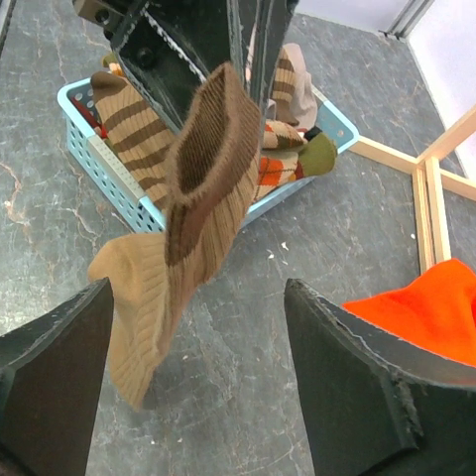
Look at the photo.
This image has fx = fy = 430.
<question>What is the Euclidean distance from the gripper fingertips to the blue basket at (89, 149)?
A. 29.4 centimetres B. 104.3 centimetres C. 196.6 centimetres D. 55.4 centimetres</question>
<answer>A.</answer>
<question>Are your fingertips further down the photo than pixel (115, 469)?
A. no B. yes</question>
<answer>A.</answer>
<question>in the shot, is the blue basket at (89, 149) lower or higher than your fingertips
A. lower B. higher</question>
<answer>B.</answer>
